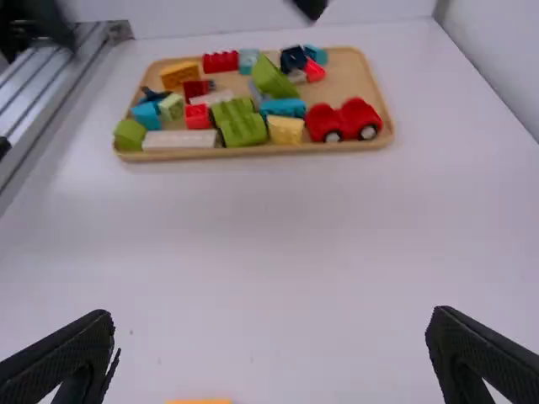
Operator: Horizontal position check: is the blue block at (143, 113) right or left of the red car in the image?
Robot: left
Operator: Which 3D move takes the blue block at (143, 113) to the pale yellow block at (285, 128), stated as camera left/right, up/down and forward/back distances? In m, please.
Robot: right 0.192 metres, then down 0.030 metres, then back 0.036 metres
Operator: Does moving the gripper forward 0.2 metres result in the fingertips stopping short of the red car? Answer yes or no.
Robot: yes
